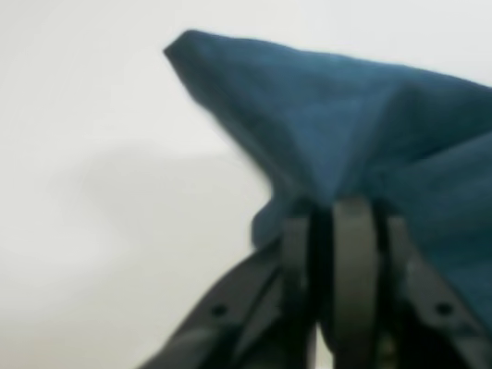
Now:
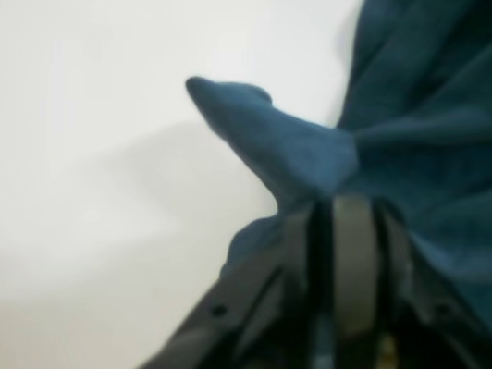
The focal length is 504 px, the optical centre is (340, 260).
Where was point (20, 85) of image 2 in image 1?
[61, 216]
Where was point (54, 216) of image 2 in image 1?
[84, 331]
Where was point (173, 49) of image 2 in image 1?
[198, 199]
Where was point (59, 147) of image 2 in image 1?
[92, 271]
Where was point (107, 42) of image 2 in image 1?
[140, 187]
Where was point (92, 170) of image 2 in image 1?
[121, 293]
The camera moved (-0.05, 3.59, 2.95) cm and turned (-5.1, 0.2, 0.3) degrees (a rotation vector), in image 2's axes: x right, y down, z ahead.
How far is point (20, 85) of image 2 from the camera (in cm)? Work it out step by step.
Match in image 1: (61, 216)
Lens distortion: small
With the camera's turn undone = (61, 216) rotated by (5.1, -0.2, -0.3) degrees = (55, 172)
Parallax in y = 172 − 85 = 87 px
Pixels from centre = 172 − 260 = -88 px
Depth = (focal length × move down − pixels from centre × move ahead) ÷ parallax = (504 × 3.59 − (-88) × 2.95) ÷ 87 = (1809.36 − (-259.6)) ÷ 87 = 2068.96 ÷ 87 = 23.8 cm
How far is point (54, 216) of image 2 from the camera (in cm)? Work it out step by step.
Match in image 1: (84, 331)
Lens distortion: small
With the camera's turn undone = (84, 331) rotated by (5.1, -0.2, -0.3) degrees = (84, 287)
Parallax in y = 287 − 216 = 71 px
Pixels from centre = 287 − 260 = 27 px
Depth = (focal length × move down − pixels from centre × move ahead) ÷ parallax = (504 × 3.59 − 27 × 2.95) ÷ 71 = (1809.36 − 79.65) ÷ 71 = 1729.71 ÷ 71 = 24.4 cm
